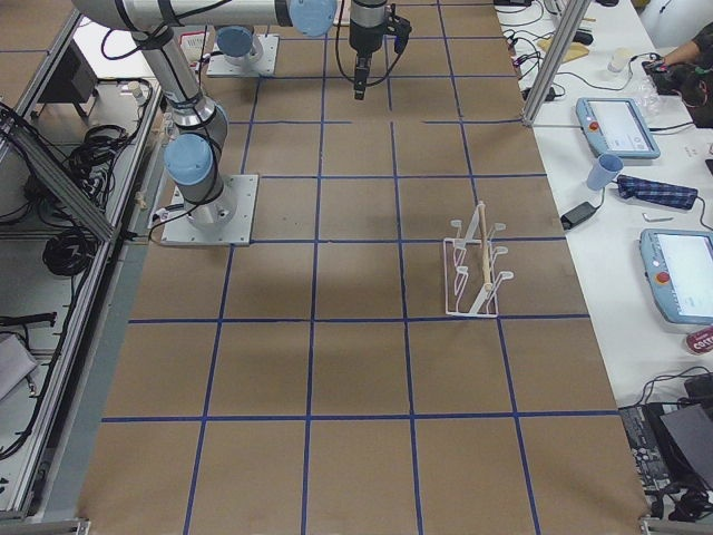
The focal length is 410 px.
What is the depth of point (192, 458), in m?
0.904
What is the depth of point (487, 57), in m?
1.593
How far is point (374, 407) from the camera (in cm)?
95.4
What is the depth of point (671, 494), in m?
0.912
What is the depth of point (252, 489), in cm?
87.3
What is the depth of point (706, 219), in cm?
130.1
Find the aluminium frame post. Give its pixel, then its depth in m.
(569, 25), 1.107 m
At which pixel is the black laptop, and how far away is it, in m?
(671, 444), 0.904 m
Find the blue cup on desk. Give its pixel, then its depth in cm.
(608, 165), 131.2 cm
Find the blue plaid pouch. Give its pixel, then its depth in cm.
(648, 192), 131.0 cm
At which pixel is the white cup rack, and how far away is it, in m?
(472, 281), 1.108 m
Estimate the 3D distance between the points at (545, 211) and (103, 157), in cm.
218.3
